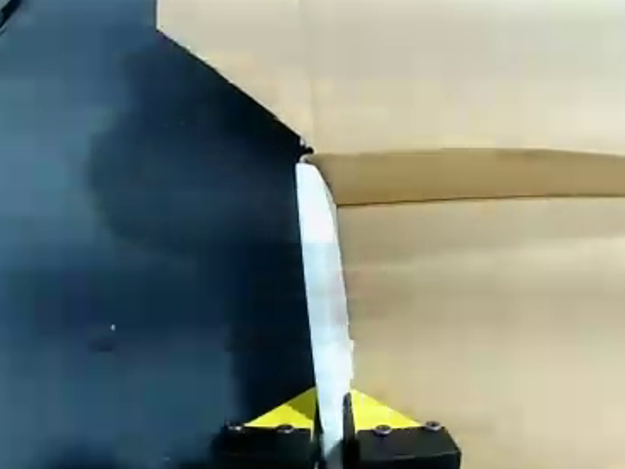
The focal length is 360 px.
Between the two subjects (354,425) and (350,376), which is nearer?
(354,425)

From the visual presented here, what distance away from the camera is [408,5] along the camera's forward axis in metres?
0.076

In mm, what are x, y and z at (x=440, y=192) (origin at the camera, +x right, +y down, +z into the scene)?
(42, -14, 113)

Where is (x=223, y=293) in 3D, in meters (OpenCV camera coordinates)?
(-0.032, 0.020, 0.123)

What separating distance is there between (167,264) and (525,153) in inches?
4.83

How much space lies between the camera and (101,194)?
13.3cm

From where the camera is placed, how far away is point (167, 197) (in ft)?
0.430

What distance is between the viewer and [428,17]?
0.248ft

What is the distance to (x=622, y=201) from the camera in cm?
11.0

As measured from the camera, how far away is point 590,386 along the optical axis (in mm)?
98

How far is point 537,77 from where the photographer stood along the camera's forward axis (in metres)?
0.075

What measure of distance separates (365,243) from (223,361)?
0.064 metres

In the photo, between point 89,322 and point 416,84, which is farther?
point 89,322

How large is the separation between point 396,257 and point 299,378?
0.173ft

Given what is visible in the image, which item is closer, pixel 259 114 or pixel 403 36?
pixel 403 36

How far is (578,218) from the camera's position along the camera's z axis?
0.112 meters

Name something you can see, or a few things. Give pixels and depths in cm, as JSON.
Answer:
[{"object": "thin white wall", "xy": [320, 289], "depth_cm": 9.2}]

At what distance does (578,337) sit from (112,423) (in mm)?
182
